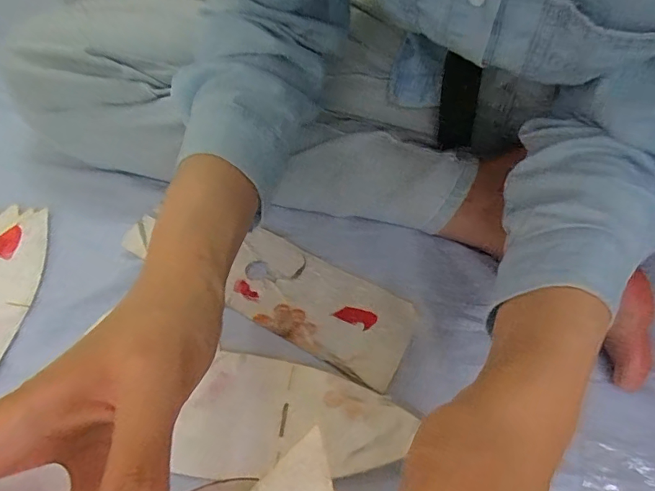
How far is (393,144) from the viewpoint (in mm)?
428

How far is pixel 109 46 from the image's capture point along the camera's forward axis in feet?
1.194

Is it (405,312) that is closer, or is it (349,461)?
(349,461)

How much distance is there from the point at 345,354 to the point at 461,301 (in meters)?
0.114

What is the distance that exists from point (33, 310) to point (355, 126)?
0.313 meters

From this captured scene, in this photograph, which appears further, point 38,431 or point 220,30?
point 220,30

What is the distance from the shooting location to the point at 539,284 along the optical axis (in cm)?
23.1

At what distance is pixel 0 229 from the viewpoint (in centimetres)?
40.8

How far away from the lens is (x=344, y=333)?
1.193ft

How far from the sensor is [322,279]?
0.393 metres

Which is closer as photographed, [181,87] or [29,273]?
[181,87]

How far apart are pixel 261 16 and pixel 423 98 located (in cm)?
17.5

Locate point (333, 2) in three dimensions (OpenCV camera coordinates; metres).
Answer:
(0.005, -0.199, 0.374)

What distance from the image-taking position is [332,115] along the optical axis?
417 millimetres

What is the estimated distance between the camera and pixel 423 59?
42.3 centimetres

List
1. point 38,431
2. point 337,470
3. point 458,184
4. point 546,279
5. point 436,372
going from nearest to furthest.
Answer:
point 38,431 < point 546,279 < point 337,470 < point 436,372 < point 458,184

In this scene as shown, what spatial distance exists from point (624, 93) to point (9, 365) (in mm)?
451

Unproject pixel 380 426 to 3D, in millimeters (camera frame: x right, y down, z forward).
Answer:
(36, 125, 315)

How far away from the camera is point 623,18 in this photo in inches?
8.48

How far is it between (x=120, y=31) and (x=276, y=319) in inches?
10.62

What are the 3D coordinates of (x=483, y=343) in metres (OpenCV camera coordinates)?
(0.125, 0.078, 0.368)

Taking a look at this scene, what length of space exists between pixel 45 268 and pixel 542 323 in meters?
0.384

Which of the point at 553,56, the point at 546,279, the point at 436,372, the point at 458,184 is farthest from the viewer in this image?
the point at 458,184
